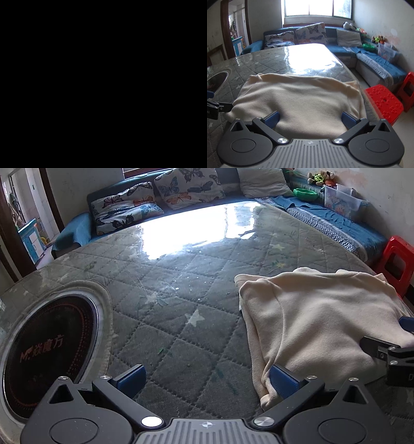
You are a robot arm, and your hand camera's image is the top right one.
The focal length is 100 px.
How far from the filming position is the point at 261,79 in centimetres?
21.4

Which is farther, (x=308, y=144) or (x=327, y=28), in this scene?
(x=327, y=28)

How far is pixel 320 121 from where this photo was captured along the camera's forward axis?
0.132 m

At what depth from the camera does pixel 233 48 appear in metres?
2.088

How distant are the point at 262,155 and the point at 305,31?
1975 millimetres

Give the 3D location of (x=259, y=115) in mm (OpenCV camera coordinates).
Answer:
(-84, 43, 138)

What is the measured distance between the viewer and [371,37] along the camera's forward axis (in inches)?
67.73

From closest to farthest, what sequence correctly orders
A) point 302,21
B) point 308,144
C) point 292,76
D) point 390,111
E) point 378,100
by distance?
point 308,144 → point 292,76 → point 390,111 → point 378,100 → point 302,21

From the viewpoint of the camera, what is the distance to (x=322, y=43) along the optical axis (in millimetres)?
1736

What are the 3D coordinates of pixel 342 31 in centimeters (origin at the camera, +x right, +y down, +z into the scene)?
(68.2, -126.1, 172.2)

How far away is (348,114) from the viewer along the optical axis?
0.395ft

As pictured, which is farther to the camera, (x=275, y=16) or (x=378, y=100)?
(x=275, y=16)

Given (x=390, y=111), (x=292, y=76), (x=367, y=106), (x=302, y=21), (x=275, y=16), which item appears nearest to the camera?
(x=367, y=106)

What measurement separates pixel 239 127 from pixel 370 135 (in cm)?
11.1

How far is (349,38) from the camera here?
1.745 metres

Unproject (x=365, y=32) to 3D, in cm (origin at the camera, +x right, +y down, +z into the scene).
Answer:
(138.5, -142.0, 179.9)

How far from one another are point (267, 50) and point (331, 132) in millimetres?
556

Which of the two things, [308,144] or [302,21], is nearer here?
[308,144]

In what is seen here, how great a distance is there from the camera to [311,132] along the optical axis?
0.115m

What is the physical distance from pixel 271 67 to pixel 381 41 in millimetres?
2113

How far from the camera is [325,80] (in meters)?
0.207

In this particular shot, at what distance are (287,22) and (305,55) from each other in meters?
2.448

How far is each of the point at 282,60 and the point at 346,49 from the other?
1555mm
